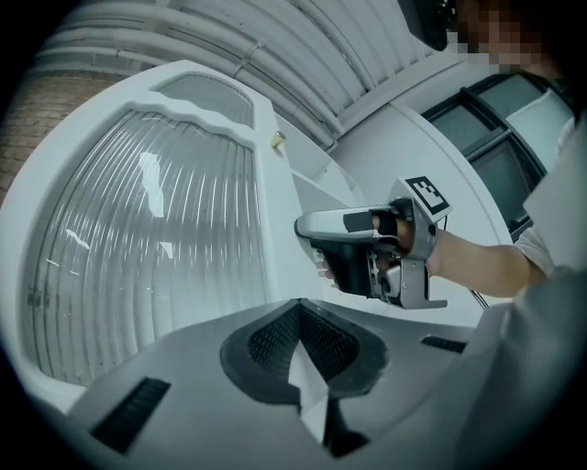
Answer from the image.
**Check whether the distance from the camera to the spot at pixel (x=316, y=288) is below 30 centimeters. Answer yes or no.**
yes

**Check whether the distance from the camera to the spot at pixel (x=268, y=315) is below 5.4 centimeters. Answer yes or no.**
no

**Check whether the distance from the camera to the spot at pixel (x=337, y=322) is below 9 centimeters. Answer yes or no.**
yes

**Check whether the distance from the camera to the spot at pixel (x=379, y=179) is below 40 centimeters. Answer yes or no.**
no

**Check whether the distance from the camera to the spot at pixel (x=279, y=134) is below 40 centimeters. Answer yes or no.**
yes

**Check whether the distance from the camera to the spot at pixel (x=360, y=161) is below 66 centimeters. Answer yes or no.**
no

